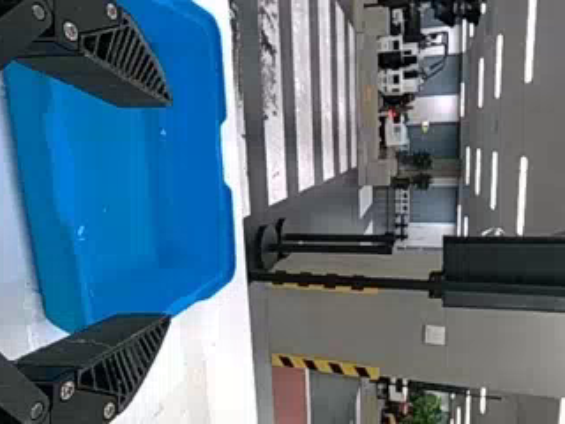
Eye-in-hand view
> Estimate the camera's range to the point at [366, 317].
2.55 metres
> Please report the distance between the lens and the point at [302, 69].
3.49 metres
> am i right that the point at [405, 313] is further from camera than the point at [85, 225]
Yes
> How far away from the viewer does the point at [195, 301] sit?
0.43 metres
